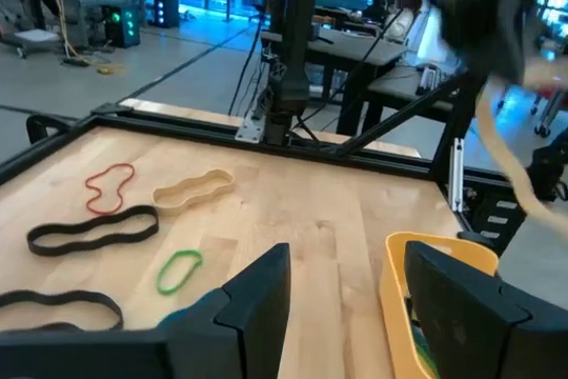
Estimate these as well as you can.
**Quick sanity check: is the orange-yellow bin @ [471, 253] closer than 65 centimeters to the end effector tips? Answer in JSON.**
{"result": true}

